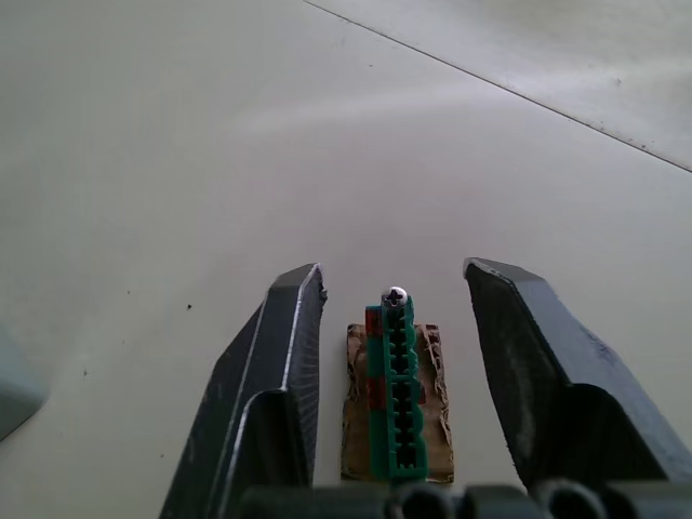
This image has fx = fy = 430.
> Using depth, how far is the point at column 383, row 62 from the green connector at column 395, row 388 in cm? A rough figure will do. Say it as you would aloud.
Fifteen centimetres
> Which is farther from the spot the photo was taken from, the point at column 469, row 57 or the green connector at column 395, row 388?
The point at column 469, row 57
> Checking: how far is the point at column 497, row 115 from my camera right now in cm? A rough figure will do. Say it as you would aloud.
Eighteen centimetres
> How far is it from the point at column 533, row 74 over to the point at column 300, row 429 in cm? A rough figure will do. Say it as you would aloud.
Twenty centimetres
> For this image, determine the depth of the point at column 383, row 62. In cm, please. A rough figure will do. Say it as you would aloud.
Nineteen centimetres
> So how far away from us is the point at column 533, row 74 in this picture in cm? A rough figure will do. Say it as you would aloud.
Twenty centimetres
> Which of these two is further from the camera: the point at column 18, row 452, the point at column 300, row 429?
The point at column 18, row 452
